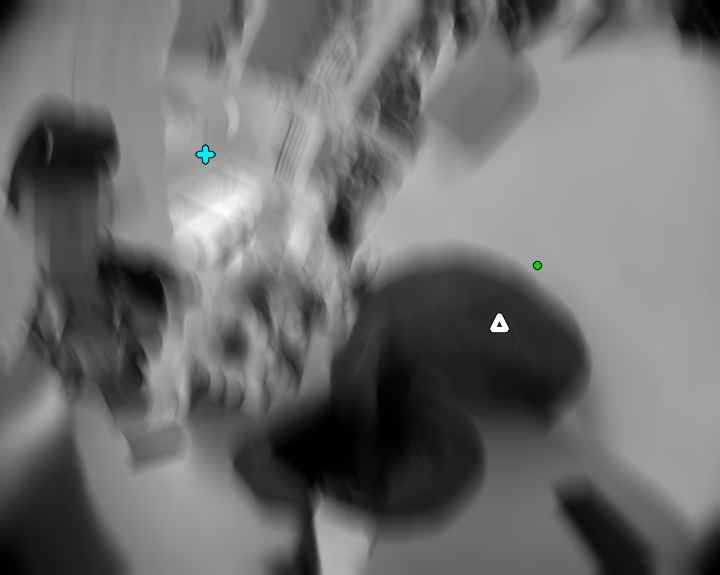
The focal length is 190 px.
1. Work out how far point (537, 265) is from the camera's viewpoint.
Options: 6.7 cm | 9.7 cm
9.7 cm
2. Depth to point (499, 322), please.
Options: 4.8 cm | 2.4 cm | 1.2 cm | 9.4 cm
9.4 cm
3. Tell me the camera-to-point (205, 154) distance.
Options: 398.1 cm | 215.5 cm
398.1 cm
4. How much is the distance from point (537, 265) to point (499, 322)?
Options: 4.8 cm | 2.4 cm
4.8 cm
